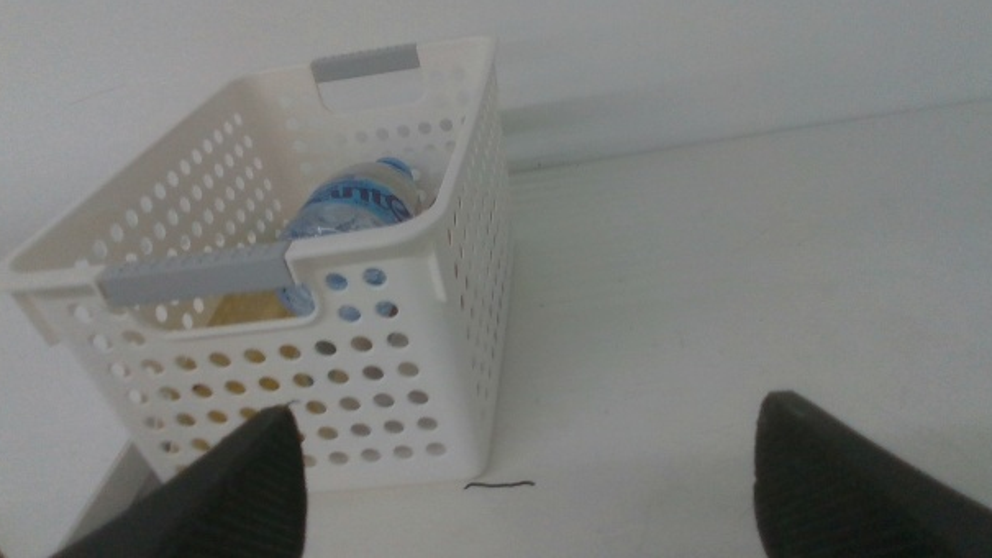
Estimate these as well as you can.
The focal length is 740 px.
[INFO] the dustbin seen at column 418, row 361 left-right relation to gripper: Left
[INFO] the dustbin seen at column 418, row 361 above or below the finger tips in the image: Above
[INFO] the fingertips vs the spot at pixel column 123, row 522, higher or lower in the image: Higher
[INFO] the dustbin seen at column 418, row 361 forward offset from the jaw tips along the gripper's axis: 14.7 centimeters
